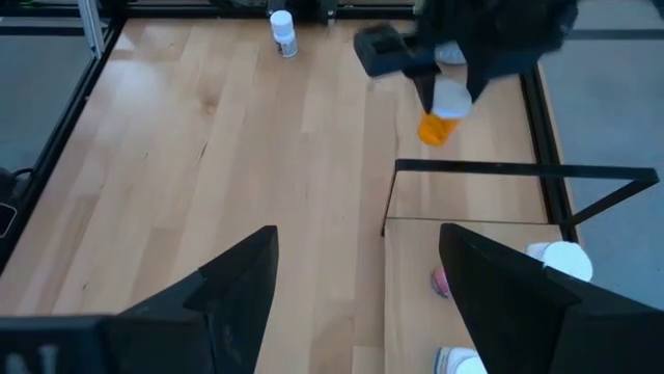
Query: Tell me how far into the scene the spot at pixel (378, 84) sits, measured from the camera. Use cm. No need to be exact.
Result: 54
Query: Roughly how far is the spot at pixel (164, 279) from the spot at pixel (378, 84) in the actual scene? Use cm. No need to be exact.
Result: 42
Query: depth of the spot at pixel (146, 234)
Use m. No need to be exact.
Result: 0.46
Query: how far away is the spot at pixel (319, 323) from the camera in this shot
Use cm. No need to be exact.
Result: 39
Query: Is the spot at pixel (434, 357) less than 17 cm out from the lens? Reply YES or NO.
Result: NO.
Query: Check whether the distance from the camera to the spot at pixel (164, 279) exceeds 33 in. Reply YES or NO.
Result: NO.
